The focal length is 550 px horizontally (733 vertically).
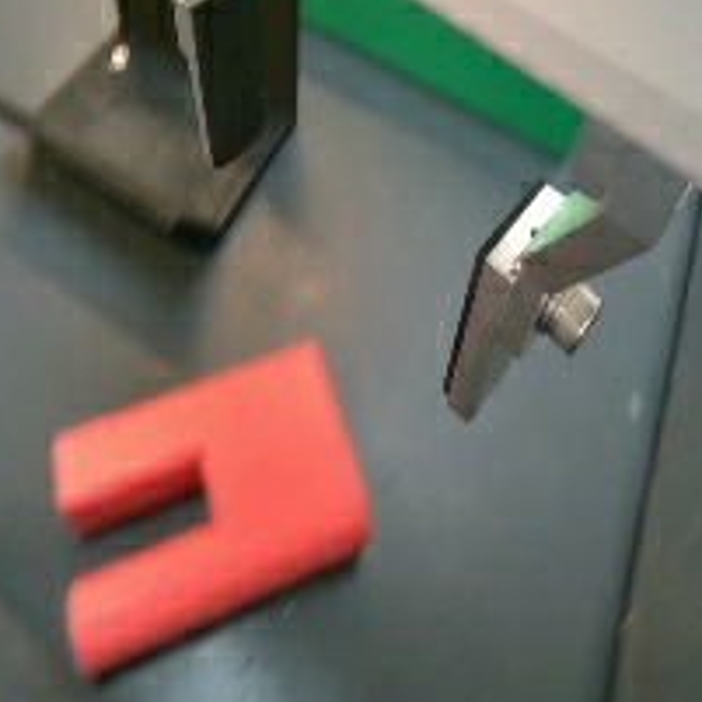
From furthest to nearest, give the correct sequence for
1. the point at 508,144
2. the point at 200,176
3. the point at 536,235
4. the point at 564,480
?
the point at 508,144 > the point at 200,176 > the point at 564,480 > the point at 536,235

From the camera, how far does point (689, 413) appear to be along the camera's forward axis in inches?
9.12

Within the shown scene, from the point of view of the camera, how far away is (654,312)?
0.893 ft

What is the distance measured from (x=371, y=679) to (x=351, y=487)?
0.051 metres

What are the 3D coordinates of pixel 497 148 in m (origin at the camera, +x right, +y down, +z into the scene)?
(0.082, -0.085, 0.311)

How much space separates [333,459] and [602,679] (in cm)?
11.2

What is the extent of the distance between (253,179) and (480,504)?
0.525 ft

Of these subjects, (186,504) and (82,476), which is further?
(186,504)

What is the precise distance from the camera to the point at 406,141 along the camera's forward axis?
30.6 centimetres

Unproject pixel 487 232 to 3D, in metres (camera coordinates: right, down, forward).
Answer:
(0.069, -0.046, 0.283)

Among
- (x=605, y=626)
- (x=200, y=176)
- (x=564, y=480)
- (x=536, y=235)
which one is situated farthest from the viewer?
(x=200, y=176)

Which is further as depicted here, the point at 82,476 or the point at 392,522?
the point at 392,522

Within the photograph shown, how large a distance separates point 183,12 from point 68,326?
14.1cm

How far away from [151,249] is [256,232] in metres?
0.051

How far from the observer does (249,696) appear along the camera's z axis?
0.184 metres

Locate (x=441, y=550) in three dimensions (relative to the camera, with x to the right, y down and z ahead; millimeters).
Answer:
(35, 58, 212)

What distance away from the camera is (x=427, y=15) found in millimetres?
301

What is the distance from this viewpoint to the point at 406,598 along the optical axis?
0.667ft

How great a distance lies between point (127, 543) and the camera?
200mm

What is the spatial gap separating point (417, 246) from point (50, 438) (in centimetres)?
18.0

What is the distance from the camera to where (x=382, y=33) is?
0.320m

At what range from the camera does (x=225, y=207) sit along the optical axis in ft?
0.866

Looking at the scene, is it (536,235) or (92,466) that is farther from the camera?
(92,466)
